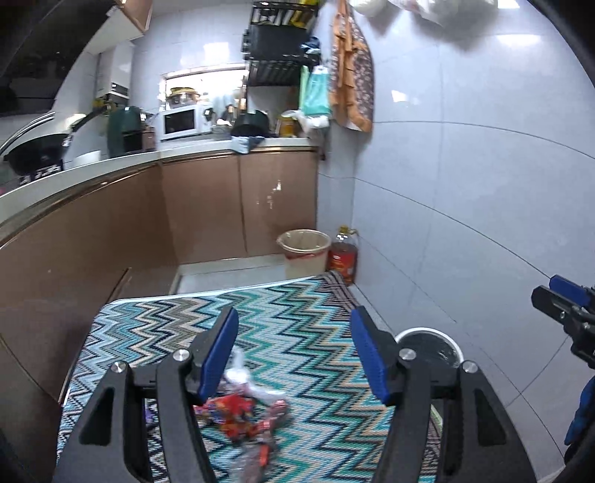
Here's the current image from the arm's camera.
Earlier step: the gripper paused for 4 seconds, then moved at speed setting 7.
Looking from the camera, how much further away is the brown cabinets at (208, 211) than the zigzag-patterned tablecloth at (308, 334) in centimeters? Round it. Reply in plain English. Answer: The brown cabinets at (208, 211) sits 86 cm further back.
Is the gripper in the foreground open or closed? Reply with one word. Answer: Open
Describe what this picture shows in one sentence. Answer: A black gripper with blue fingertips is held over a surface covered in zigzag-patterned cloth with some colourful crumpled items on it, in a kitchen with brown cabinets and pale tiled walls.
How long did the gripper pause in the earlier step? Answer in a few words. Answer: 4 seconds
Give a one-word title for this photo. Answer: Kitchen
